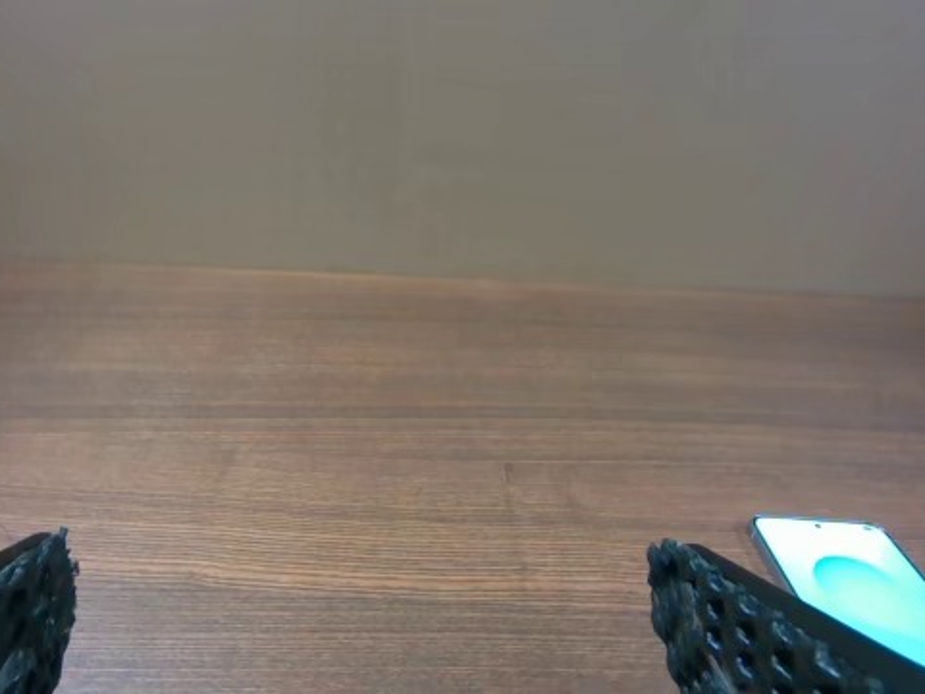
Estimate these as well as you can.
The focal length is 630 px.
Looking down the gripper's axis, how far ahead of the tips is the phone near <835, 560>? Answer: 17.0 cm
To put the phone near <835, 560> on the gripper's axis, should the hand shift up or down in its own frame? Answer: down
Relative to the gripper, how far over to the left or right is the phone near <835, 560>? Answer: 23.8 cm to the right
